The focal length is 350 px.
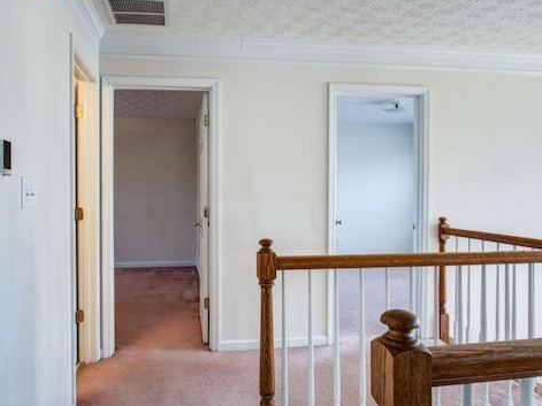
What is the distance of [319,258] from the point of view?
62.4 inches

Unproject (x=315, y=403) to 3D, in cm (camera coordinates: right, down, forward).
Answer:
(25, 112, 200)

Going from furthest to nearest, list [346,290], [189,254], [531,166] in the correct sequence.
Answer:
[189,254], [346,290], [531,166]

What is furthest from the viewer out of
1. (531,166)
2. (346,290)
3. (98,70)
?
(346,290)

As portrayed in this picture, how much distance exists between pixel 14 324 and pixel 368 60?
8.92 ft

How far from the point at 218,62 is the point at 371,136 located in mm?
3941

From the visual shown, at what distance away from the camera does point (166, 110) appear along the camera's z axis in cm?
473

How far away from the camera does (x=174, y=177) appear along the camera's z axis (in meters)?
5.31

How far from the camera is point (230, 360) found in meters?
2.46

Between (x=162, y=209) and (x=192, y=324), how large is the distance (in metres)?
2.64

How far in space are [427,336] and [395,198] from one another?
3.45 meters

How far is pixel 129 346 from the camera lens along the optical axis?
261 centimetres

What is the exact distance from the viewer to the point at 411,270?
5.59 ft

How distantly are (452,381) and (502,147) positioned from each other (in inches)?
114

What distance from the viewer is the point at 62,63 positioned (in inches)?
65.8

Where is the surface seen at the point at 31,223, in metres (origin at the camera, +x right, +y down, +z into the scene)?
(-0.94, 0.08, 1.34)

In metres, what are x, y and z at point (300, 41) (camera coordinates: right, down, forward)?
(0.22, -1.18, 2.57)

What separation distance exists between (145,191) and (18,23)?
165 inches

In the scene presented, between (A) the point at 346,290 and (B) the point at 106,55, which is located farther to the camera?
(A) the point at 346,290

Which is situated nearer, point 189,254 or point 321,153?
point 321,153

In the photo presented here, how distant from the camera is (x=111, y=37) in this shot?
2.38 meters

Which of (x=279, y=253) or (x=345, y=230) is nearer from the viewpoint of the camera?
(x=279, y=253)
